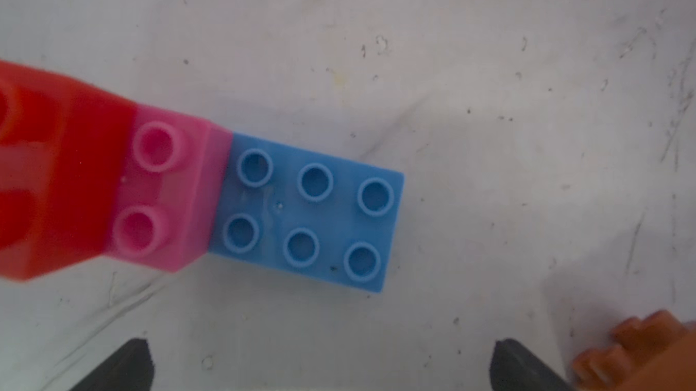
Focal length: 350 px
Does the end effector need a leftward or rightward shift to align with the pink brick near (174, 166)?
For the pink brick near (174, 166), it's left.
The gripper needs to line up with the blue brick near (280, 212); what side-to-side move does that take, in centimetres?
About 1.2 centimetres left, I think.
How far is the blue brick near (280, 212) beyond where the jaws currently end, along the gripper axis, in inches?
0.6 inches forward.
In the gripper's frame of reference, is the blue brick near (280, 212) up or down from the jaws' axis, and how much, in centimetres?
Shift 3.6 centimetres up.
